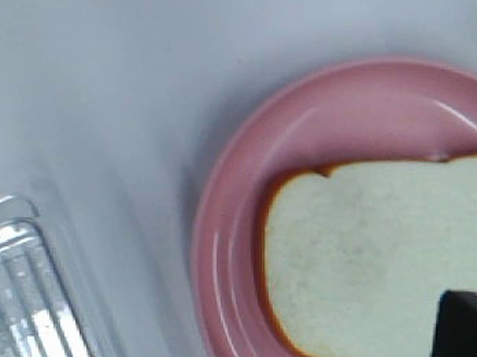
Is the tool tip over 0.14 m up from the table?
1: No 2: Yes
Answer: 2
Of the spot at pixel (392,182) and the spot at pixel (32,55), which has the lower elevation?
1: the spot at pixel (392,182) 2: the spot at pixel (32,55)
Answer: 2
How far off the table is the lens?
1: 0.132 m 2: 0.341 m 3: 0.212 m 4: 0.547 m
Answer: 2
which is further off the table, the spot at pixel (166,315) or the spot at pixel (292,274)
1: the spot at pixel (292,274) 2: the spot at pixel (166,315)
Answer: 1
